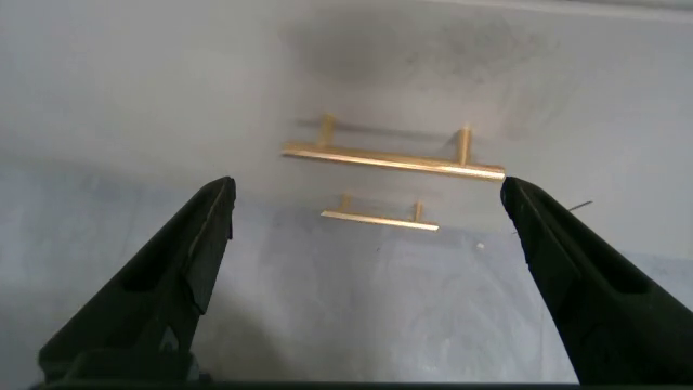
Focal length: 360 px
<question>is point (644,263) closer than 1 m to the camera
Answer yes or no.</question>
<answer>Yes</answer>
